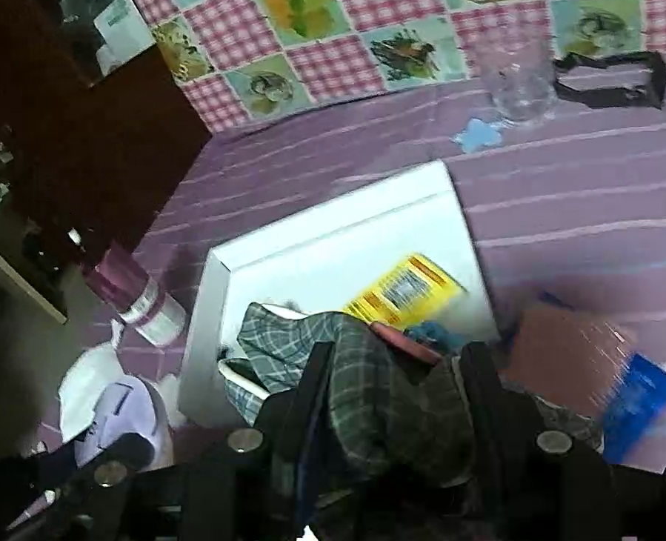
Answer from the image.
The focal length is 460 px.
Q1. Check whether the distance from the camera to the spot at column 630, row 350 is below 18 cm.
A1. No

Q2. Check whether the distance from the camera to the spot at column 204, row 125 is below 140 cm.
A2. Yes

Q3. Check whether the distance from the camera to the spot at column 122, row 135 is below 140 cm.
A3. Yes

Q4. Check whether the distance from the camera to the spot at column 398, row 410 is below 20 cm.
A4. Yes

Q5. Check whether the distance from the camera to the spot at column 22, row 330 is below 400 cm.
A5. Yes

